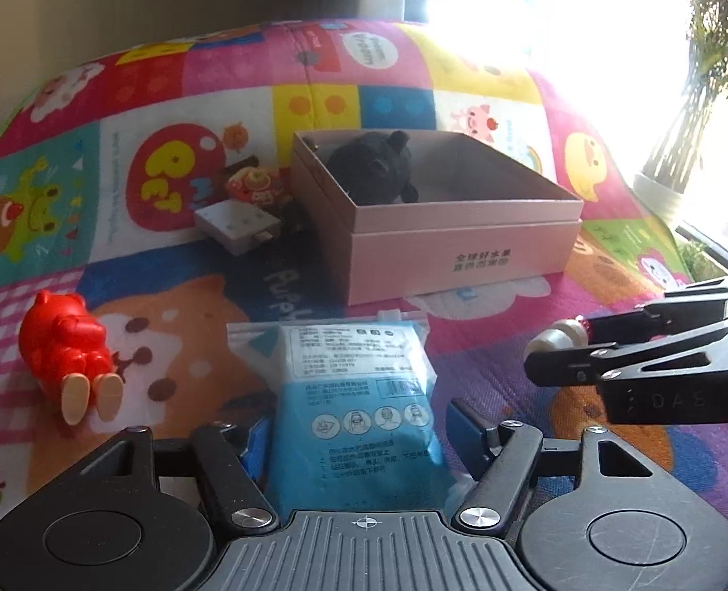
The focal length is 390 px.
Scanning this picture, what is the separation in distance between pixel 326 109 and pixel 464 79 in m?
0.209

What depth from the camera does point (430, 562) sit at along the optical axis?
49 millimetres

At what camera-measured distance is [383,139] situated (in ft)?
1.125

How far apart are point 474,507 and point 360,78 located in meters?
0.461

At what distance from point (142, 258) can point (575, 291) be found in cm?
36.7

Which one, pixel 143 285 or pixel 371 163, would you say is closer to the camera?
pixel 143 285

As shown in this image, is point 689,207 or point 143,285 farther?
point 689,207

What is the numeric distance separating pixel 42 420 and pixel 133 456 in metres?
0.143

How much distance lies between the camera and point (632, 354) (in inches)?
4.84

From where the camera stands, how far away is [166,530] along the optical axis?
2.01 inches

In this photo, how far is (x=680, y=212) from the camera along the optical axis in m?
1.272

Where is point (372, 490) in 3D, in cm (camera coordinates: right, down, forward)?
(0.2, 5.8, 10.4)

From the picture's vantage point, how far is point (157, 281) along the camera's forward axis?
26.6cm

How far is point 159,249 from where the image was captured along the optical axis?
11.97 inches

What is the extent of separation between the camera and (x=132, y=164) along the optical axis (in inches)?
13.51

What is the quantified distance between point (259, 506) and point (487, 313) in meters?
0.221

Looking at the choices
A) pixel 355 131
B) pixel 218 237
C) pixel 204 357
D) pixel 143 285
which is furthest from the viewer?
pixel 355 131

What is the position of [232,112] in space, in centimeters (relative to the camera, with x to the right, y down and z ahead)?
(-14.2, -19.9, 36.9)

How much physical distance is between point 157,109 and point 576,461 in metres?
0.459

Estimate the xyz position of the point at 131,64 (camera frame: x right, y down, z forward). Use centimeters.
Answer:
(-28.8, -29.1, 35.2)

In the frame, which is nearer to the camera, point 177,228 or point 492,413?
point 492,413

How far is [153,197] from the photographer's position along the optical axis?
1.145ft

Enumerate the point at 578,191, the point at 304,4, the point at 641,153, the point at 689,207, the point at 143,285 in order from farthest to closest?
the point at 641,153, the point at 689,207, the point at 304,4, the point at 578,191, the point at 143,285
